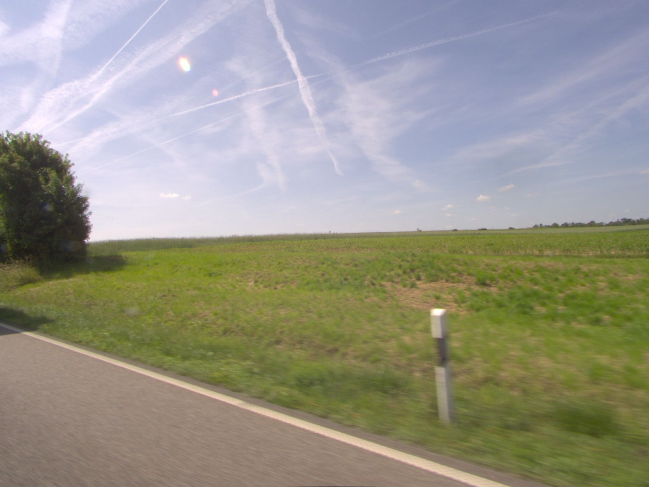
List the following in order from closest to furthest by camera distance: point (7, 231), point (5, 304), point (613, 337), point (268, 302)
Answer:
point (613, 337), point (268, 302), point (5, 304), point (7, 231)

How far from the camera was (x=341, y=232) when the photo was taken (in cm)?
5632

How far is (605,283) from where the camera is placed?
13118 mm

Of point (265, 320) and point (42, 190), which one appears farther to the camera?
point (42, 190)

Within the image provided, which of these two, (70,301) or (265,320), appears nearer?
(265,320)

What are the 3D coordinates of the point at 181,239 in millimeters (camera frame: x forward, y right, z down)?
(46245, -16510, -456)

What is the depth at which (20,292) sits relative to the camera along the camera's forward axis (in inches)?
637

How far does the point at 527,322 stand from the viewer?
331 inches

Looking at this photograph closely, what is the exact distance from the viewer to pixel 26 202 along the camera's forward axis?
20437mm

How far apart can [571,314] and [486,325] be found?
3515 mm

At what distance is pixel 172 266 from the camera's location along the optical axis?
61.0 ft

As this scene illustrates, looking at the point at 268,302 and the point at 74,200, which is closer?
the point at 268,302

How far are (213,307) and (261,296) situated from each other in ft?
6.27

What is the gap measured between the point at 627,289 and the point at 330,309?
9668mm

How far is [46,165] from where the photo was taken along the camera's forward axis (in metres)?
20.8

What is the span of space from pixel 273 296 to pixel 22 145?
1730 centimetres

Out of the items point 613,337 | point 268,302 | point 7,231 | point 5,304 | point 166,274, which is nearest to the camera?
point 613,337

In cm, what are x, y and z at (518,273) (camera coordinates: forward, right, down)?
(1486, 731, 111)

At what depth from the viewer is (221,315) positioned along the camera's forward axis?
9069 mm

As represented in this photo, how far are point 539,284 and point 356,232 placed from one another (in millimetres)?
43443

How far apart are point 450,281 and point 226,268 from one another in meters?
9.48

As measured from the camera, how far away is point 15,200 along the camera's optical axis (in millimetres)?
20853

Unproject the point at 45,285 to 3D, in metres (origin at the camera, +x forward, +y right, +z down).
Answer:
(16.00, -11.06, 1.60)
